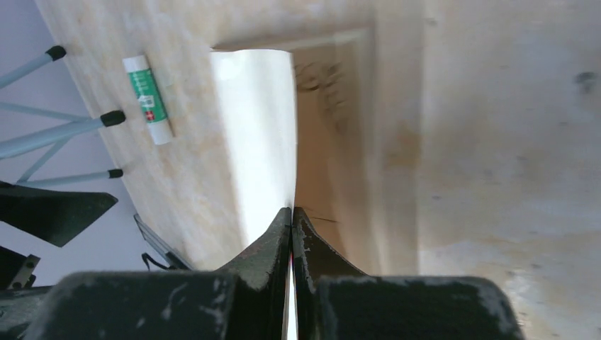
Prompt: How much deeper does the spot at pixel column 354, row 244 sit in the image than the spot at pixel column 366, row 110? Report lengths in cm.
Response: The front-to-back separation from the spot at pixel column 366, row 110 back to the spot at pixel column 354, row 244 is 4.1 cm.

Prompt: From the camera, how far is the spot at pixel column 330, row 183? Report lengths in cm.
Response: From where the picture was taken, the spot at pixel column 330, row 183 is about 16.5 cm away.

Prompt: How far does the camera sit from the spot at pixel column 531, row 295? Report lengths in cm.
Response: The estimated depth of the spot at pixel column 531, row 295 from the camera is 11.2 cm.

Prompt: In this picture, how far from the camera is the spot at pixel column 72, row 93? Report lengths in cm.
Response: The range from the camera to the spot at pixel column 72, row 93 is 62.8 cm.

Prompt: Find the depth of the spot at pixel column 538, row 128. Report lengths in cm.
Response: Looking through the camera, the spot at pixel column 538, row 128 is about 8.9 cm away.

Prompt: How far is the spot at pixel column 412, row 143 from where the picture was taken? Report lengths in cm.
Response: Along the camera's viewing axis, the spot at pixel column 412, row 143 is 12.1 cm out.

